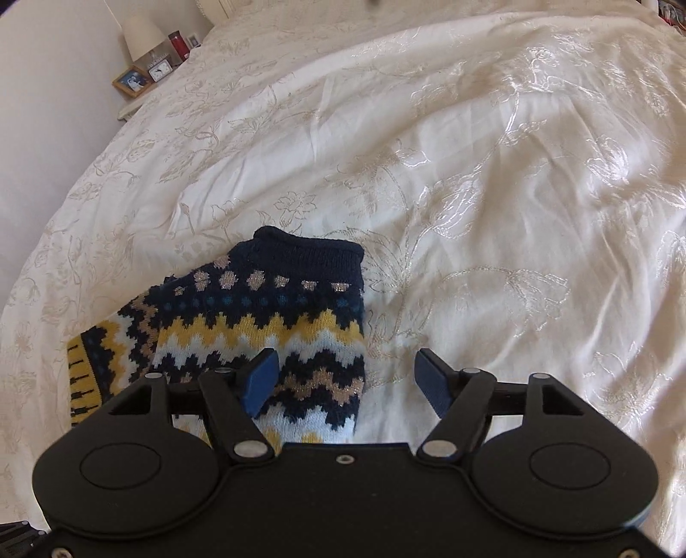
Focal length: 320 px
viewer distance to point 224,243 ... 211 millimetres.
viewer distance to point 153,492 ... 39 millimetres.
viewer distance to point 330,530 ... 38 millimetres.
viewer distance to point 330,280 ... 157 millimetres.
